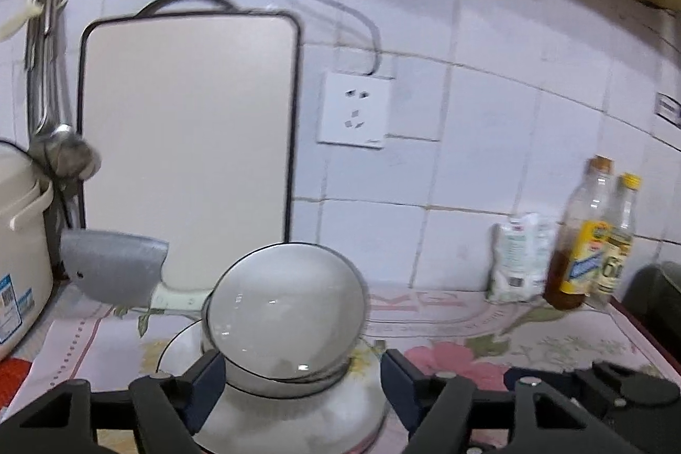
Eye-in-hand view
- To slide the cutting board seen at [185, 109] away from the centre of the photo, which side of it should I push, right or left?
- Right
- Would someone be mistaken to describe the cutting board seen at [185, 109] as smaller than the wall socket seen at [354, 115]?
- Yes
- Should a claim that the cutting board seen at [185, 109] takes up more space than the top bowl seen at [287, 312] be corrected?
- No
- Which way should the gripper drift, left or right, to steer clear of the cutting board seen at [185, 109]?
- Right
